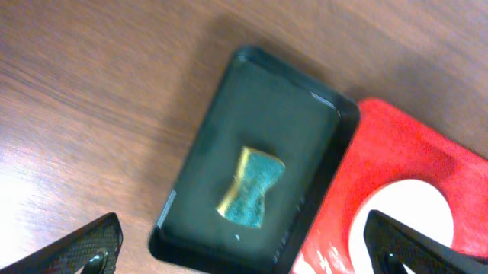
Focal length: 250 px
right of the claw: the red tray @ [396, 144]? Yep.
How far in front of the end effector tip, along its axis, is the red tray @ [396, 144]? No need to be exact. Approximately 11 in.
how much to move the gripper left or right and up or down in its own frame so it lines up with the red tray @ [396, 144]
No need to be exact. Right by 10 in and down by 4 in.
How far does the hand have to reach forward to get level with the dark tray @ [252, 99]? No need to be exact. Approximately 10 in.
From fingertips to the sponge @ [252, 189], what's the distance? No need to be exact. Approximately 9 in.
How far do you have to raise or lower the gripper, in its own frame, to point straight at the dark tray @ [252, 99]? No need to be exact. Down by 1 in.
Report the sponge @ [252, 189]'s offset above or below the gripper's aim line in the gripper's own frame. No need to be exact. Down by 5 in.
